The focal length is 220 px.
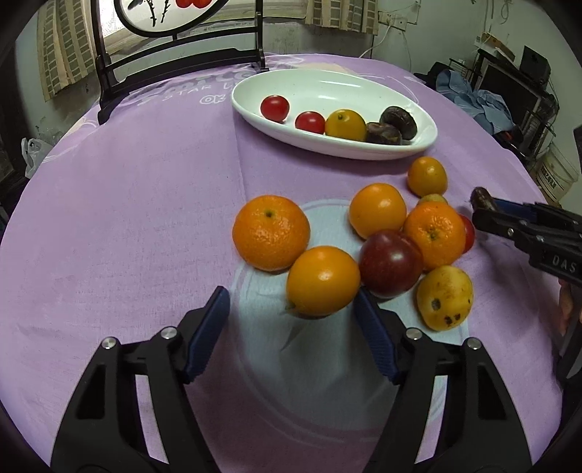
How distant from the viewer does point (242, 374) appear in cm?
9.6

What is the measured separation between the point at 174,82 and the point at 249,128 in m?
0.32

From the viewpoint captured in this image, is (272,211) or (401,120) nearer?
(272,211)

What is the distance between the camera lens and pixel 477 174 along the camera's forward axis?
20.6 centimetres

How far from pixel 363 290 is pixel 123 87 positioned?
558 mm

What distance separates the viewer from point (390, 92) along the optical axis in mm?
281

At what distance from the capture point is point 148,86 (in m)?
0.35

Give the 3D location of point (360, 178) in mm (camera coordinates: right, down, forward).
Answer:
(61, -46, 186)

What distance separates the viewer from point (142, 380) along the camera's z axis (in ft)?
0.28

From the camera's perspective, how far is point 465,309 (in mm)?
90

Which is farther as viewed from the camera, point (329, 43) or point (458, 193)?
point (329, 43)

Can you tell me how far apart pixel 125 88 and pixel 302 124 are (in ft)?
1.43

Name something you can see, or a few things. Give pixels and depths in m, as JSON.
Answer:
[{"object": "dark red plum", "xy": [391, 263], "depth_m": 0.103}]

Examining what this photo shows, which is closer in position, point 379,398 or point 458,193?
point 379,398

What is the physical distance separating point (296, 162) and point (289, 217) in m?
0.09

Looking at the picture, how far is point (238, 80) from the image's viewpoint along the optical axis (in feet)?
1.06

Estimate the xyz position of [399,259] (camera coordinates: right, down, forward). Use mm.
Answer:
(55, 14, 103)

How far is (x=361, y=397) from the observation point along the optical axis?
8.8 centimetres
